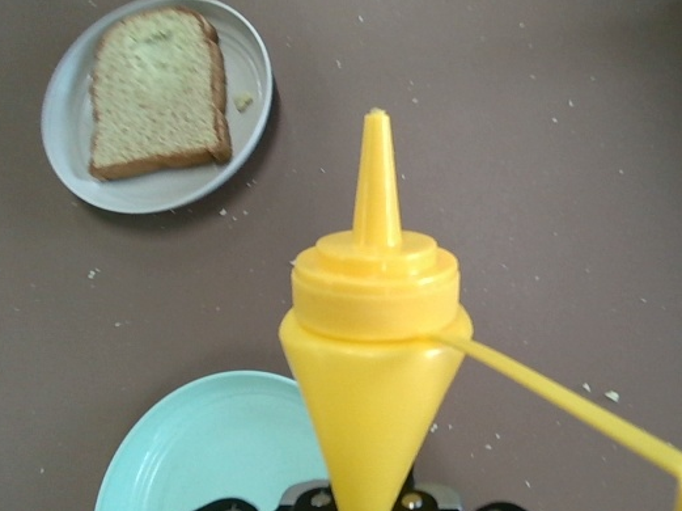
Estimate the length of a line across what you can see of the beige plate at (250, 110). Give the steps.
Actual size ≈ 20.0 cm
Edge pixels: (71, 191), (245, 17)
Apparent size = √((245 − 71)² + (191 − 17)²) = 246 px
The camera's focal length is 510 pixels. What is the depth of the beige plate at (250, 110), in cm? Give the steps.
Depth = focal length × actual size / apparent size = 510 × 20.0 / 246 = 41.5 cm
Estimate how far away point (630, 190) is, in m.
0.372
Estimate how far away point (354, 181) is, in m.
0.401
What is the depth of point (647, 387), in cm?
33.9
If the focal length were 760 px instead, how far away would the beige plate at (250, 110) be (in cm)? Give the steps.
Depth = focal length × actual size / apparent size = 760 × 20.0 / 246 = 61.8 cm
